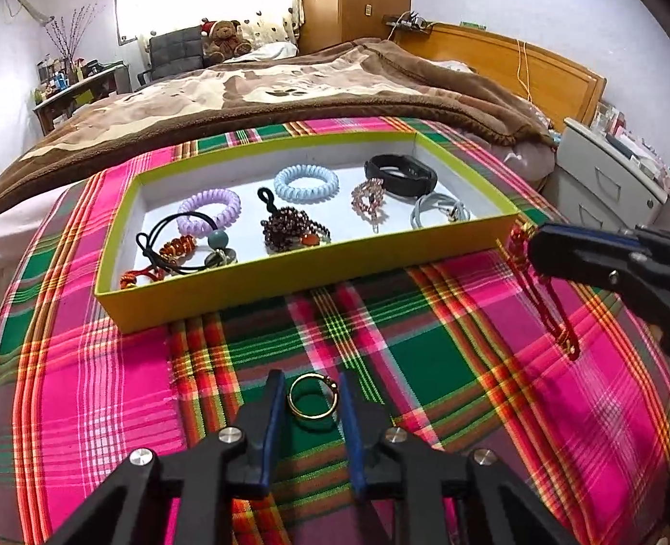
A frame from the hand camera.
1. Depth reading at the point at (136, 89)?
1417 millimeters
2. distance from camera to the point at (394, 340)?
148 millimeters
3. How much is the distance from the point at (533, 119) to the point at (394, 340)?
992 millimeters
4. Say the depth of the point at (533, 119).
705 millimeters
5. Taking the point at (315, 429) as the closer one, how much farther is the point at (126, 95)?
994 millimeters
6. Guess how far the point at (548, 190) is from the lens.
777 millimeters
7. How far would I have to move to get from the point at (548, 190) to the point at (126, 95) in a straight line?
1974 millimeters
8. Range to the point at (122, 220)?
169 millimeters
